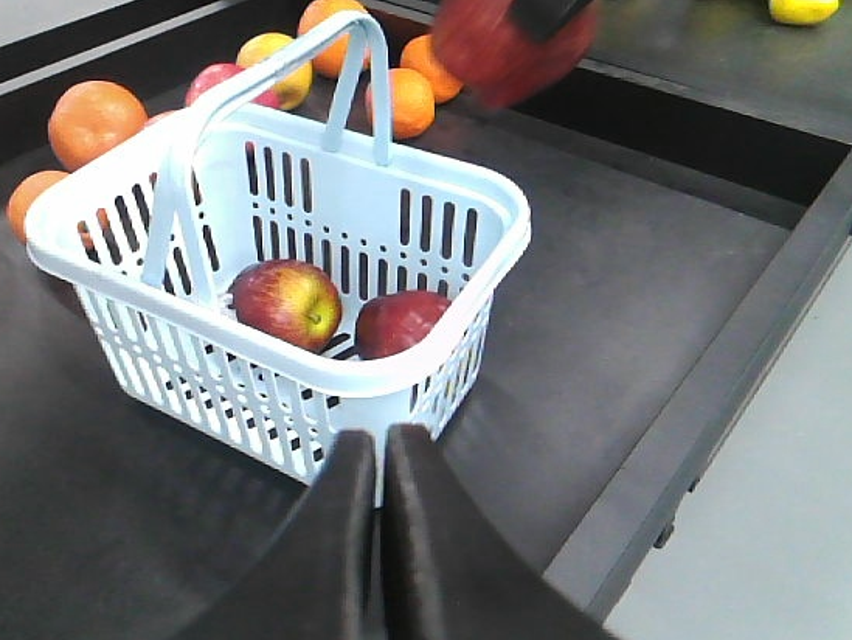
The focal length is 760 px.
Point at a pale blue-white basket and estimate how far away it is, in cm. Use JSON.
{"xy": [135, 322], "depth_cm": 44.5}
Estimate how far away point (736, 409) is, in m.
0.452
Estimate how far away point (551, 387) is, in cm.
54.2
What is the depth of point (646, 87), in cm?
74.2
